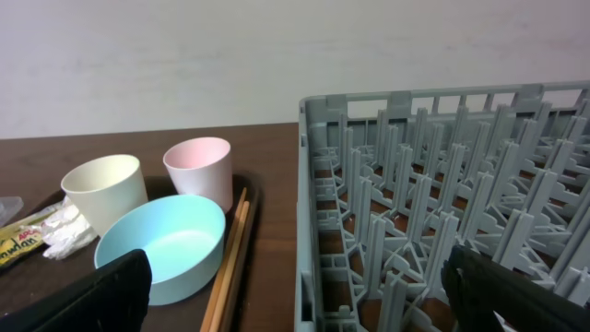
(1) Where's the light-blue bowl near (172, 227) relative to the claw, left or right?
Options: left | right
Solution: left
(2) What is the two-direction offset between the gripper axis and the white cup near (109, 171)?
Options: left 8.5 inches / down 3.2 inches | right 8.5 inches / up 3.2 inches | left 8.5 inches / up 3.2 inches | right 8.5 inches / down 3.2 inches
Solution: left 8.5 inches / down 3.2 inches
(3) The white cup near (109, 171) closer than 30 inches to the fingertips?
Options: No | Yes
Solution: Yes
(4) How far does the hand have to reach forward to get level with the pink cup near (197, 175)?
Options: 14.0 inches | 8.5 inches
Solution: 8.5 inches
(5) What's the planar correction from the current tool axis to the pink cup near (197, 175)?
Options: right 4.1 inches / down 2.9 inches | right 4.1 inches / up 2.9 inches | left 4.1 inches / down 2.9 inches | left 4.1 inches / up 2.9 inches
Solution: left 4.1 inches / down 2.9 inches
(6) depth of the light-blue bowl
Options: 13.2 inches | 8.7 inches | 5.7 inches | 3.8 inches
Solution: 13.2 inches
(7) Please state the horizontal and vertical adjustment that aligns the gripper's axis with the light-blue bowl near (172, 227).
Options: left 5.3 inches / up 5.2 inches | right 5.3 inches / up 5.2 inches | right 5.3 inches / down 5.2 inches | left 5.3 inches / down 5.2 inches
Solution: left 5.3 inches / down 5.2 inches
